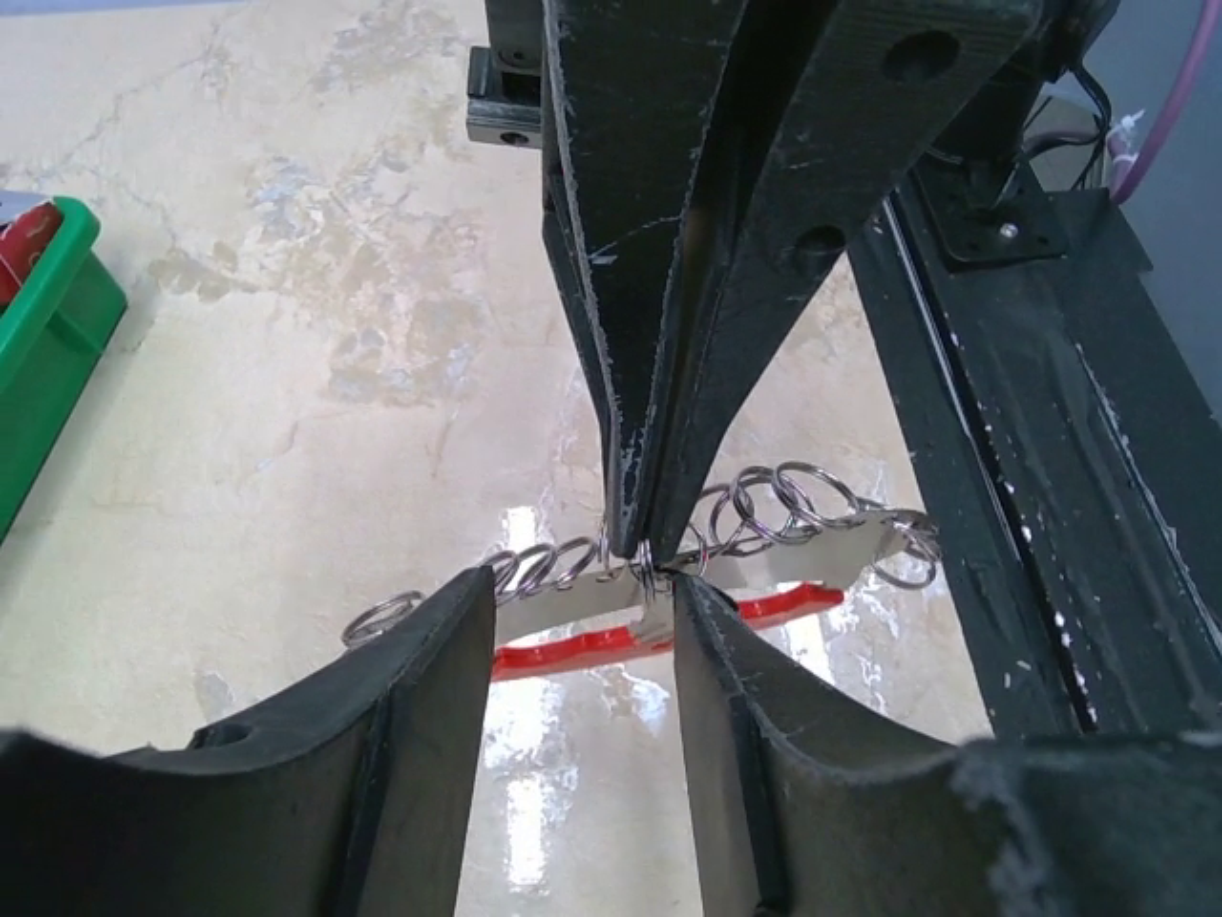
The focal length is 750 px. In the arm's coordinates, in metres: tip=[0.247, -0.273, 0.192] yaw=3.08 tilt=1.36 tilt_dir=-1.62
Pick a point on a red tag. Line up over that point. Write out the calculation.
Red tag: pixel (41, 228)
Where the gripper would land: (593, 627)
Error right in the image: about -0.285 m
Error up in the image: about 0.230 m
Image right, in the arm's axes = (cos(yaw), sin(yaw)) = (cos(3.08), sin(3.08)) = (-0.998, 0.062)
Image up, in the arm's axes = (-sin(yaw), cos(yaw)) = (-0.062, -0.998)
Move = error right * image right + error up * image up = -0.285 * (-0.998, 0.062) + 0.230 * (-0.062, -0.998) = (0.270, -0.247) m
Target = tip + move = (0.247, -0.273) + (0.270, -0.247) = (0.517, -0.520) m
Length of the move = sqrt(0.270^2 + (-0.247)^2) = 0.366 m
Lined up already (within 0.02 m)? 0.366 >= 0.02, so no
